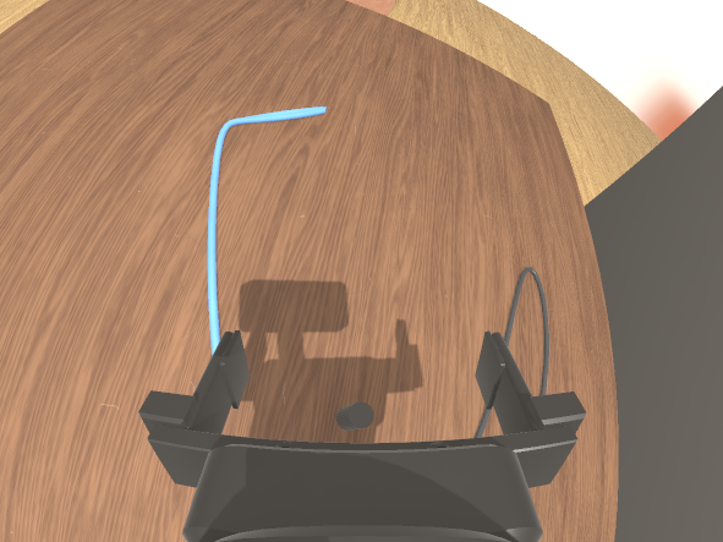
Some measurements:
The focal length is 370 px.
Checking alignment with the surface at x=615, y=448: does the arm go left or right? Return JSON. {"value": "right"}
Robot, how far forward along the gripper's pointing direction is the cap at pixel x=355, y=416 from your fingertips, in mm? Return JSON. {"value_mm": 36}
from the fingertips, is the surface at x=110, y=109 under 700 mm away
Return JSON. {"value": true}
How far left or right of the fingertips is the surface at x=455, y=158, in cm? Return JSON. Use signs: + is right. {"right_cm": 9.9}
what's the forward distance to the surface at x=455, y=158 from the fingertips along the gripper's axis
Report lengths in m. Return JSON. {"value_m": 0.286}
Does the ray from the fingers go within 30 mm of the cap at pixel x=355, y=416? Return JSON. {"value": false}
